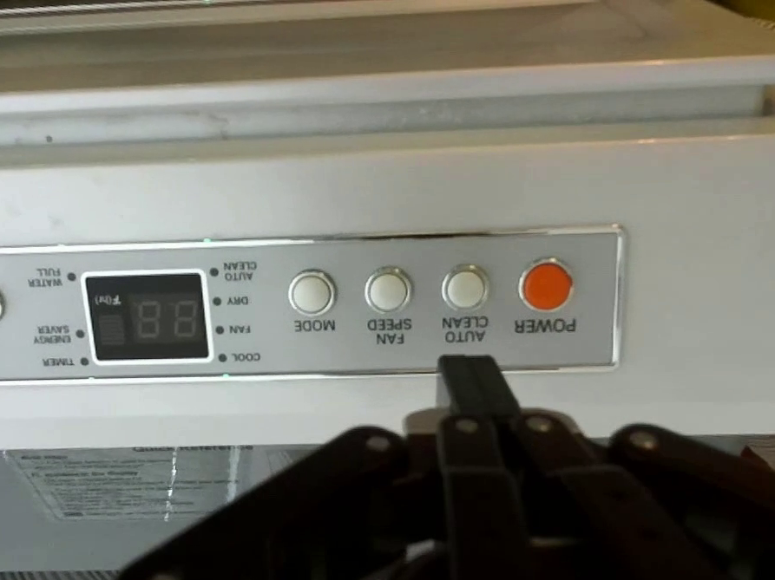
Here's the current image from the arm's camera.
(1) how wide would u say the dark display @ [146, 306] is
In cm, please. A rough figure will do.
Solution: 4 centimetres.
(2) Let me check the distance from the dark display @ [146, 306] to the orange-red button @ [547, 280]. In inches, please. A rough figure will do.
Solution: 5 inches.
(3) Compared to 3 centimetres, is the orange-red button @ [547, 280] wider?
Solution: No.
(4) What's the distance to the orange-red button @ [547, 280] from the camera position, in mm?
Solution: 211 millimetres.
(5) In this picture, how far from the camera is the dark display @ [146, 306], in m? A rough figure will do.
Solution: 0.22 metres.
